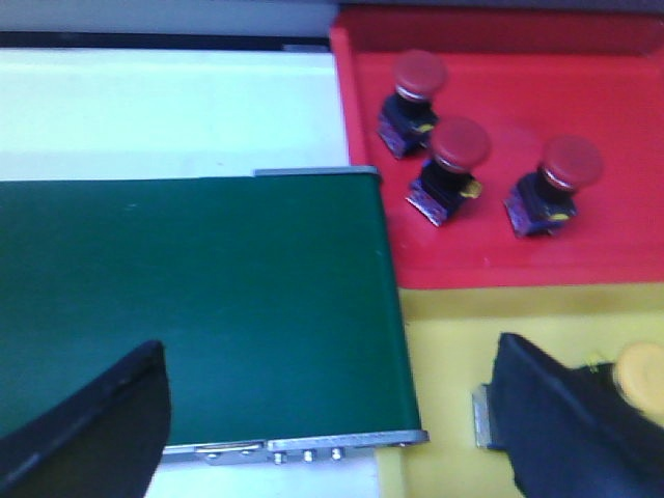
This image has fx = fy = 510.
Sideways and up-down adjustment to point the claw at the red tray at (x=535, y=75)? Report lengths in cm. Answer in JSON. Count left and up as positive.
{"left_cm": -17.9, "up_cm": 4.5}
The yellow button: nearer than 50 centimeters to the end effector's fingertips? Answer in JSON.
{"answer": true}
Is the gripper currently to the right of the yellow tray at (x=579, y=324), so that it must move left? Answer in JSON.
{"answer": false}
